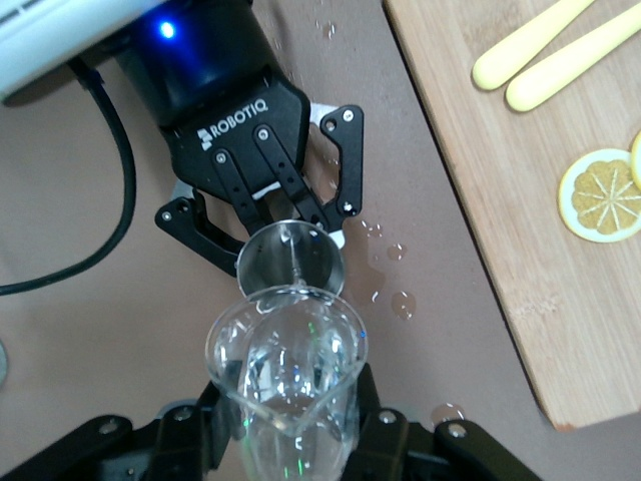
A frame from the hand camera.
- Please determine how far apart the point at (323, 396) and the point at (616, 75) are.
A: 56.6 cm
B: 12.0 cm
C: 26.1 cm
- C
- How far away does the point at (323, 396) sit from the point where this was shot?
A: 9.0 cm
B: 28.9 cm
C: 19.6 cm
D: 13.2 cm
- D
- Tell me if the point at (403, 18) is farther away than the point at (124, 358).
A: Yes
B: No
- B
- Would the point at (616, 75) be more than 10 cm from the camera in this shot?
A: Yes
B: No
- A
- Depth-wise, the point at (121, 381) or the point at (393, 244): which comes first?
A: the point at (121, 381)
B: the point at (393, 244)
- B
